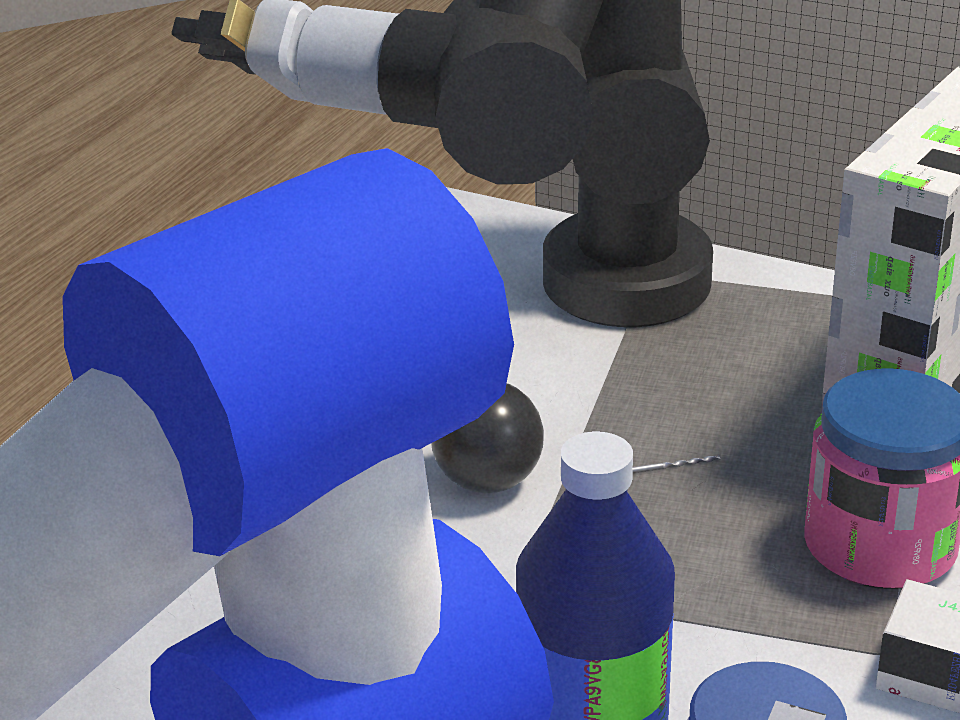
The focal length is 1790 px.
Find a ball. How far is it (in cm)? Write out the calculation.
Pixel: (494, 445)
Edge pixels: (452, 480), (538, 413)
Span in the image = √((538 - 452)² + (480 - 413)²) = 109 px
Real span ≈ 6.3 cm
Distance from the camera = focal length · real span / span in the image = 1790 · 6.3 / 109 = 103.5 cm
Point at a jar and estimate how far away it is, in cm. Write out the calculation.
Pixel: (886, 479)
Edge pixels: (882, 369), (882, 588)
Span in the image = 588 - 369 = 219 px
Real span ≈ 11.9 cm
Distance from the camera = focal length · real span / span in the image = 1790 · 11.9 / 219 = 97.3 cm
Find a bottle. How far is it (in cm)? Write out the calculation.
Pixel: (600, 590)
Edge pixels: (516, 576), (674, 576)
Span in the image = 674 - 516 = 158 px
Real span ≈ 6.8 cm
Distance from the camera = focal length · real span / span in the image = 1790 · 6.8 / 158 = 77.0 cm
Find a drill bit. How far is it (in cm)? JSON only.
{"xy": [675, 463], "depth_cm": 108.0}
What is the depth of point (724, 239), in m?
1.672
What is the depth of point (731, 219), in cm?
165.7
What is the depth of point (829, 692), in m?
0.780
